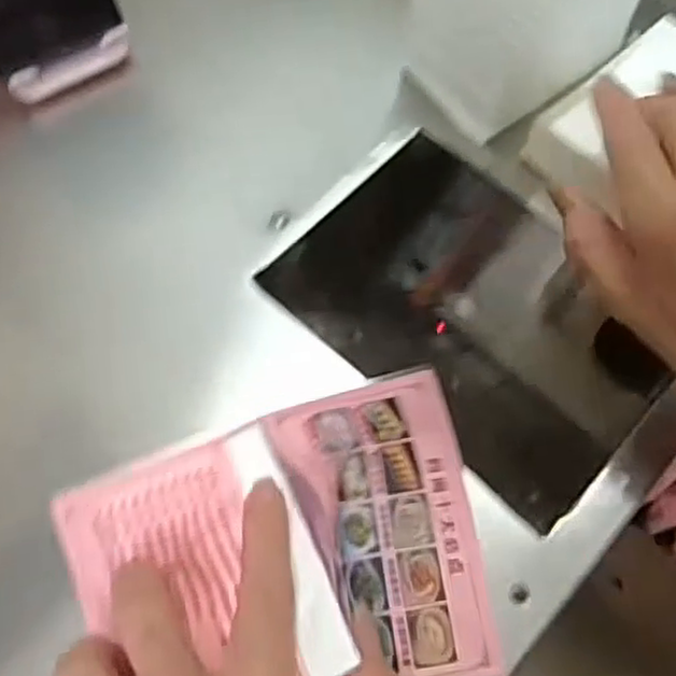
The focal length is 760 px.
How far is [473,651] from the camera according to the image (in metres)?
0.29

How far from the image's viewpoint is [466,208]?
20.40 inches

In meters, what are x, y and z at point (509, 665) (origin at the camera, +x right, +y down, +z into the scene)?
(0.064, 0.120, 0.288)

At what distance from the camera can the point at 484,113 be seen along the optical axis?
0.38m

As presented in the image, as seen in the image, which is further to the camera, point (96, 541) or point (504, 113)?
point (504, 113)

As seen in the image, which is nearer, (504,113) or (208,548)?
(208,548)

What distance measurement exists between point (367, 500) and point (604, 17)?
257 millimetres

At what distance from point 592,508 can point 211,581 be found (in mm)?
153

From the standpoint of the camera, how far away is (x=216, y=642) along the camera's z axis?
28.5 centimetres

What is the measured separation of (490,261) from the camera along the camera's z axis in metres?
0.52

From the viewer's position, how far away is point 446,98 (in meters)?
0.39

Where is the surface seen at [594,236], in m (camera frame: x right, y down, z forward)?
(0.104, -0.041, 0.298)

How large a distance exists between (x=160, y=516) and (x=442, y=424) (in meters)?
0.12

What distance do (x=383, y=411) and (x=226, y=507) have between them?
7.2 cm

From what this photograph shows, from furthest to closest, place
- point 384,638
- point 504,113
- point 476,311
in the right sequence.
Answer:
point 476,311
point 504,113
point 384,638

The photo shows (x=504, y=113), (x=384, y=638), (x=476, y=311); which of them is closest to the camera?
(x=384, y=638)

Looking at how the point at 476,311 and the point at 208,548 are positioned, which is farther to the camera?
the point at 476,311

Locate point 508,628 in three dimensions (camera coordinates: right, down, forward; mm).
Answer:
(65, 109, 294)

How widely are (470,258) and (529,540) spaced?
256 millimetres

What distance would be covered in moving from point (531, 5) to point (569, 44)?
4.4cm

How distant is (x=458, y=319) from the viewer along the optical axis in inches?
20.70

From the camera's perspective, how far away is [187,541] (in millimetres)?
303

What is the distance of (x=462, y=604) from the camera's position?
29.7 centimetres
